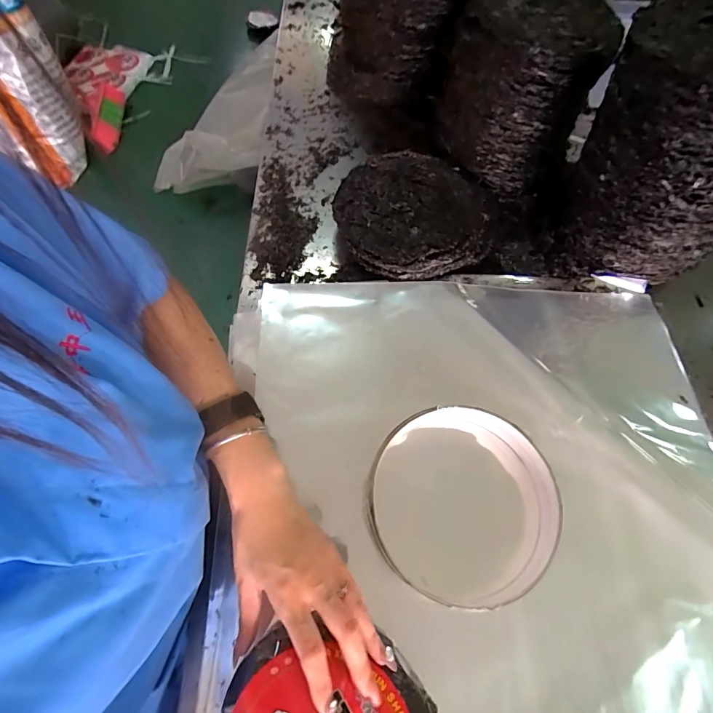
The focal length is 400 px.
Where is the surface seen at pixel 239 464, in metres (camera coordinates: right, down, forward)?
(-0.101, 0.093, 0.346)

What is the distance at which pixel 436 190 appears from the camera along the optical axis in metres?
0.582

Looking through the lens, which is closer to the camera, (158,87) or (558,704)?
(558,704)

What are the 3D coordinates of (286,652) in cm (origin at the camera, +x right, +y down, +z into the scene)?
(-5.6, 23.8, 32.4)

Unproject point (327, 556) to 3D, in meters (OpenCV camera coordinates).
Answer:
(-0.024, 0.168, 0.339)

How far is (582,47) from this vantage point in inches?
19.35

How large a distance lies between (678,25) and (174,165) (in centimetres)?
152.4

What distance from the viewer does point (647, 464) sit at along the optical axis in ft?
1.441

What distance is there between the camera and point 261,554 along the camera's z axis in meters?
0.325

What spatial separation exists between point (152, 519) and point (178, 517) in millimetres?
21

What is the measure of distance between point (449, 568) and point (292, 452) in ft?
0.649

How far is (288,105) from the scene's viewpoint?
2.470ft

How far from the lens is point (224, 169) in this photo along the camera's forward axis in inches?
58.69

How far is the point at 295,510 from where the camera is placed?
35.0 cm

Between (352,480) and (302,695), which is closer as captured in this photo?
(302,695)

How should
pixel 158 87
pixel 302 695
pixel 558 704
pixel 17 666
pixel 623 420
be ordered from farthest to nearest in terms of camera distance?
pixel 158 87 → pixel 623 420 → pixel 558 704 → pixel 302 695 → pixel 17 666

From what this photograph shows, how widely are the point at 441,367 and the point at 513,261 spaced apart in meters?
0.207

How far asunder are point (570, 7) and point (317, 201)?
0.422m

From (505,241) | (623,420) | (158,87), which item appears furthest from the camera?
(158,87)

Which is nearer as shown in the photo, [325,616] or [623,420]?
[325,616]

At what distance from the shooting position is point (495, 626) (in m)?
0.404

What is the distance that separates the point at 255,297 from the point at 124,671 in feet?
1.339

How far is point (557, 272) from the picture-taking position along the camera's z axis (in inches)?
22.42
